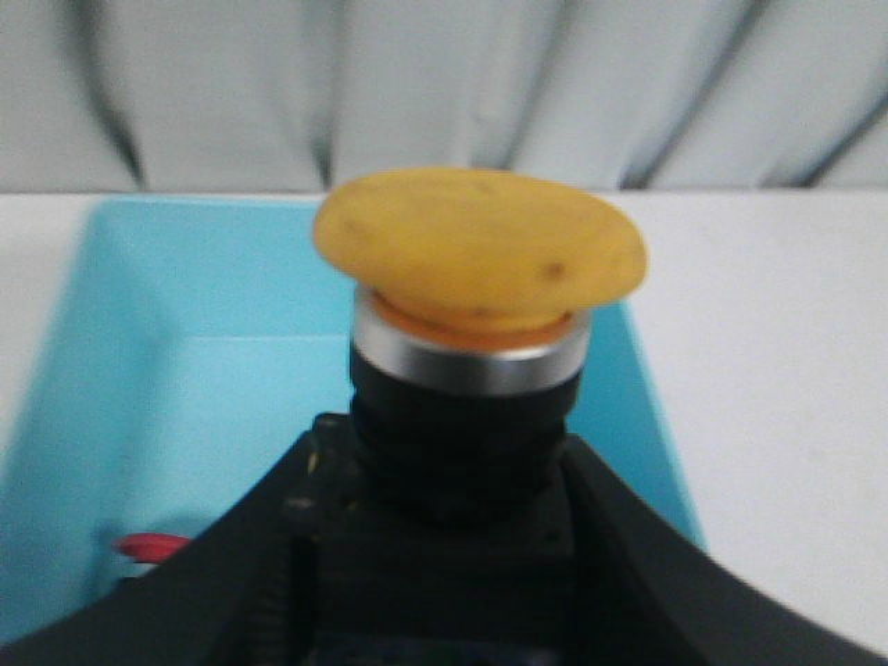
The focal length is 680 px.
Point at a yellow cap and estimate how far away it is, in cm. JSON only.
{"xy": [482, 253], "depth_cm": 8.0}
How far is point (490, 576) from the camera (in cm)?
9.2
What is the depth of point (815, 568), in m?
0.357
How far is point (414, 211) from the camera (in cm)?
8.8
